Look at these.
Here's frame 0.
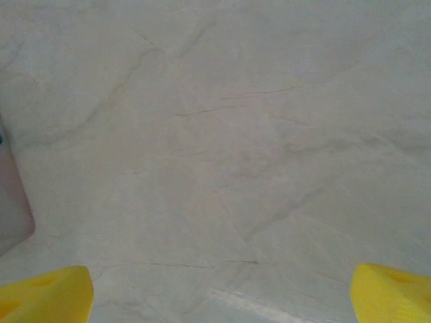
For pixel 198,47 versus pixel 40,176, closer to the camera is pixel 198,47.
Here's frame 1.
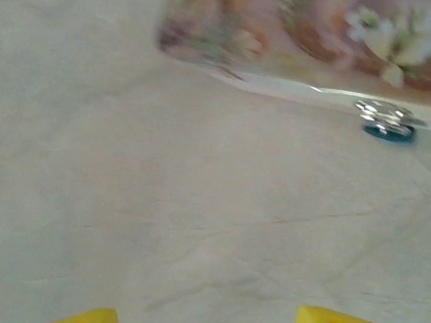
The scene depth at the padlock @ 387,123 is 0.185 meters.
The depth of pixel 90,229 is 0.353 meters.
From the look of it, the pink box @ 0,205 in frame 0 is 0.337 meters from the camera.
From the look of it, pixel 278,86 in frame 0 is 0.193 meters from the camera.
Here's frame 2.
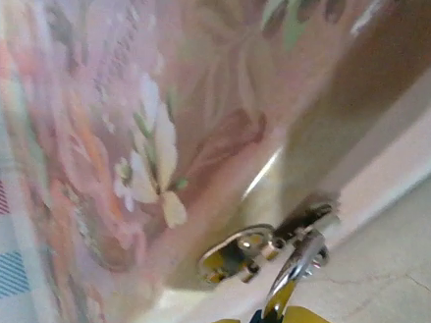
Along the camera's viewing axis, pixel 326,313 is 0.159 meters out.
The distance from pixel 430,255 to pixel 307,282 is 0.060 meters.
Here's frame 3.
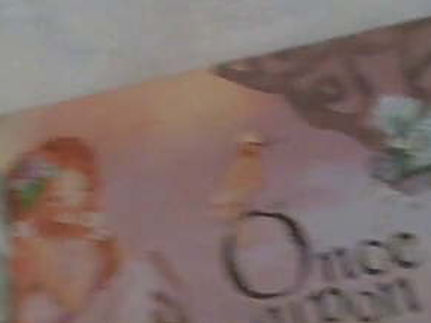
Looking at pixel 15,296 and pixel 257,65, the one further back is pixel 257,65.
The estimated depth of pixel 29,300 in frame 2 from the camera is 0.769 meters.
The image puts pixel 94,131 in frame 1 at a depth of 0.357 meters.
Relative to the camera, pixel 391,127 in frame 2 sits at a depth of 0.117 meters.
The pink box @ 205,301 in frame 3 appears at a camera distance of 0.171 meters.
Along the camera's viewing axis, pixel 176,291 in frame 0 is 0.245 meters out.
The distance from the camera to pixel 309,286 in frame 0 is 0.189 meters.
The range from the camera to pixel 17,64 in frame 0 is 0.351 meters.
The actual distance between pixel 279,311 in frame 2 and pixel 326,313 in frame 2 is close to 0.089 meters.
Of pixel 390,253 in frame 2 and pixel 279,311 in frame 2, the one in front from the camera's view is pixel 279,311 in frame 2.
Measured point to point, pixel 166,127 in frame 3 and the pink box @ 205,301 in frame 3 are 0.059 meters apart.
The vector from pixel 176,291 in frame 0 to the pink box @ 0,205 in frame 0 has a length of 0.240 meters.
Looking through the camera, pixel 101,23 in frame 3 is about 0.322 meters away.
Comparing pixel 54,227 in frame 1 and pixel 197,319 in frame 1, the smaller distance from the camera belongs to pixel 197,319 in frame 1.
